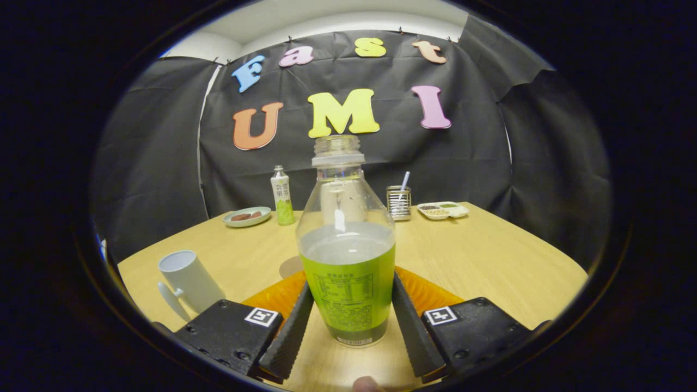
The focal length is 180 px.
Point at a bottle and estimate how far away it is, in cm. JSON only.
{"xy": [344, 232], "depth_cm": 9.8}
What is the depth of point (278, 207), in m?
0.546
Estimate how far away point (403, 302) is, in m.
0.089
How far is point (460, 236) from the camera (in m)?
0.350
